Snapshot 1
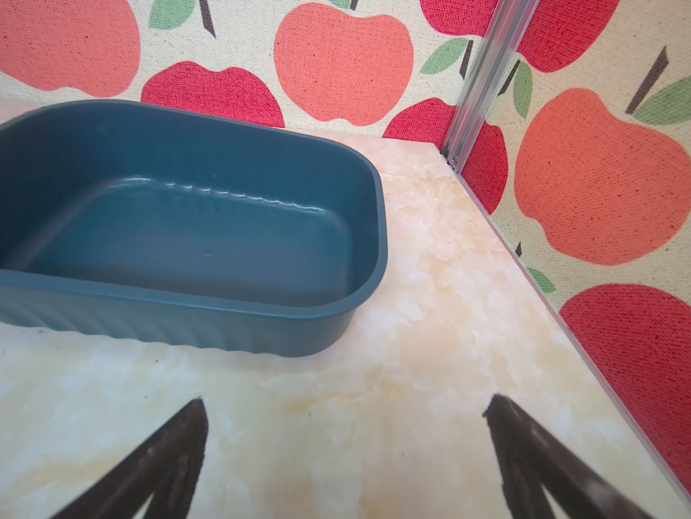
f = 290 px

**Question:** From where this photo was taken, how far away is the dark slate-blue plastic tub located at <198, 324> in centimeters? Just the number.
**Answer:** 13.8

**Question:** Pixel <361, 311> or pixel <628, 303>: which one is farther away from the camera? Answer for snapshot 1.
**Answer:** pixel <628, 303>

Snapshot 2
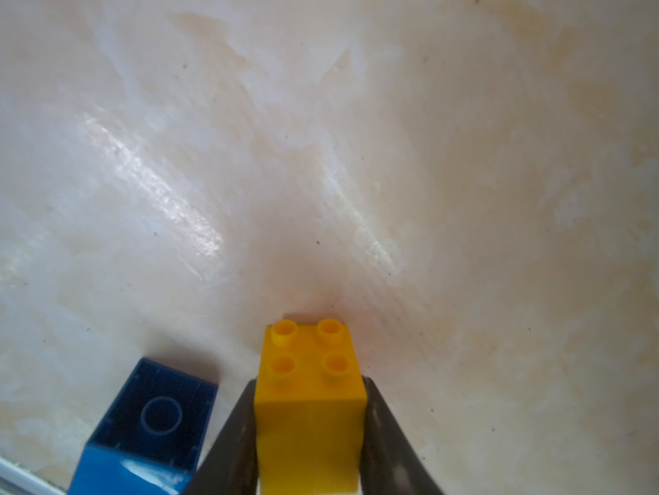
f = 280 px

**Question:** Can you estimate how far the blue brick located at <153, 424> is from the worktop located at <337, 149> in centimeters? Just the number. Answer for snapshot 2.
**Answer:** 10.4

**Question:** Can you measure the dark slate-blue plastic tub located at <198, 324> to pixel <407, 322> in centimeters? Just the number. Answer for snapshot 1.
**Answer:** 14.1

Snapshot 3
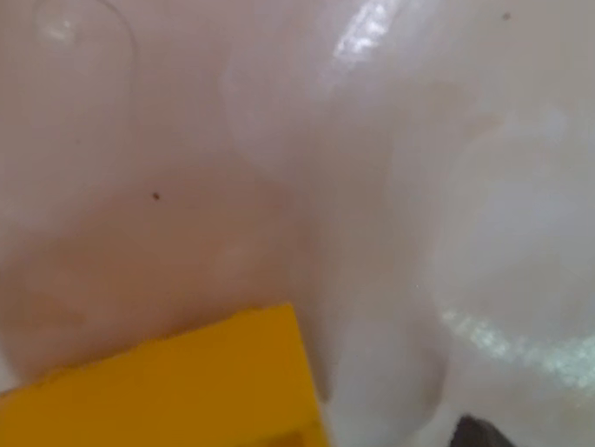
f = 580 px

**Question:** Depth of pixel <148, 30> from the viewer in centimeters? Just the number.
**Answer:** 7.0

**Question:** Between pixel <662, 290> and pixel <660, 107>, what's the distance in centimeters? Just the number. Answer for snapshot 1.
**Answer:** 13.7

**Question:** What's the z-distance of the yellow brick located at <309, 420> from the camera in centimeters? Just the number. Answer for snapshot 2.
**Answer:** 7.7

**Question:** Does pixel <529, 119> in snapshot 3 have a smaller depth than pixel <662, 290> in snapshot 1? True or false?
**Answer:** true

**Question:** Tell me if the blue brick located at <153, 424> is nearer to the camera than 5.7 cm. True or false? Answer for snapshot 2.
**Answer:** false

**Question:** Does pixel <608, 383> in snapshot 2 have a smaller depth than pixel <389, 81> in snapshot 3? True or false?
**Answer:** false

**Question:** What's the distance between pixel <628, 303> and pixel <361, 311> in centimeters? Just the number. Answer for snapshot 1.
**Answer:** 23.9

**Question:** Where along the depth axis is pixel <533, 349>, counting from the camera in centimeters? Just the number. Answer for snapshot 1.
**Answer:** 22.0

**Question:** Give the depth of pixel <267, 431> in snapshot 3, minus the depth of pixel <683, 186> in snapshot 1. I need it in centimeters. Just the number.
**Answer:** -13.9

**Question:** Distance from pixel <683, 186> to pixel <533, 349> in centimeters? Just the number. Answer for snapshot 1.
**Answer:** 16.3

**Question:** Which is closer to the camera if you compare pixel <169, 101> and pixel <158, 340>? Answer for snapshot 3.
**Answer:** pixel <169, 101>

